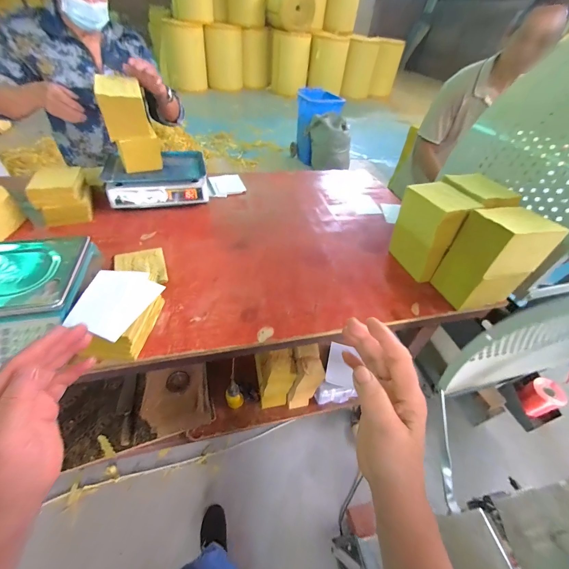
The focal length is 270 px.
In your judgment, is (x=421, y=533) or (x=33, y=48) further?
(x=33, y=48)

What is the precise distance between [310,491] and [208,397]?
23.67 inches

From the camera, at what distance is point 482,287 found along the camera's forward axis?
640 mm

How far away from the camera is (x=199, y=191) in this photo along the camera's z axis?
3.080ft

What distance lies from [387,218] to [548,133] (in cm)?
45.6

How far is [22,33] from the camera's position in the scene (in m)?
0.88

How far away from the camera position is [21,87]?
92.5 cm

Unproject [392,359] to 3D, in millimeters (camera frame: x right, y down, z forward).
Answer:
(104, 73, 263)

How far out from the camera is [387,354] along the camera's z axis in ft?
0.87

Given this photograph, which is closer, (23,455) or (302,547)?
(23,455)

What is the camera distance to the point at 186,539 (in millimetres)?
1009

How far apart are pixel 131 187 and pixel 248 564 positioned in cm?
138.6

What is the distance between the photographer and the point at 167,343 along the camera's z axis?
58.5 centimetres

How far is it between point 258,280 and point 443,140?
111.1cm

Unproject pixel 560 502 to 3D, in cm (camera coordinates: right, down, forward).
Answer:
(59.1, 46.6, 58.2)

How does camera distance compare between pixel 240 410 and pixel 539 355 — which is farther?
pixel 240 410

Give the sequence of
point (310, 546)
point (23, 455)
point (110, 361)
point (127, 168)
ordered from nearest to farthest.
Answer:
point (23, 455) < point (110, 361) < point (127, 168) < point (310, 546)

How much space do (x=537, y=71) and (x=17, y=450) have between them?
4.163 feet

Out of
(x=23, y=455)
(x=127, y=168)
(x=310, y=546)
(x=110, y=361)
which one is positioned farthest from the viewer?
(x=310, y=546)

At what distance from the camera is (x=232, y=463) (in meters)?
1.16

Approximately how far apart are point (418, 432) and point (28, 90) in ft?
4.76

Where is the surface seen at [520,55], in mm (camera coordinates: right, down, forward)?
(824, -799, 948)

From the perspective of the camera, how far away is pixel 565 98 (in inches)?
26.54
